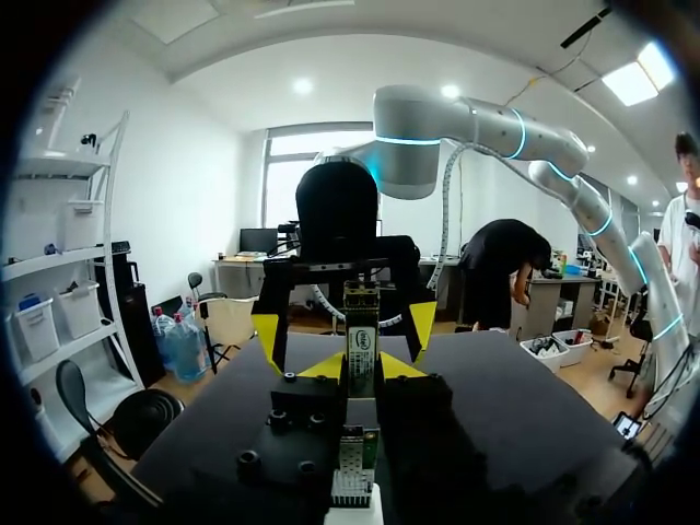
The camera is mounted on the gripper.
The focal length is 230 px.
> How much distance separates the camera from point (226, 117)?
approximately 219.0 centimetres
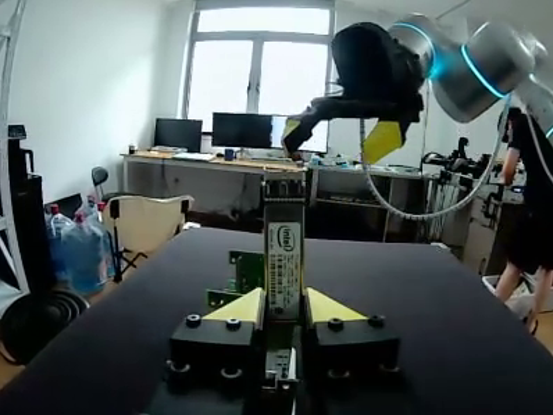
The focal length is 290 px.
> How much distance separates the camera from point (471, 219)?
approximately 182.0 centimetres
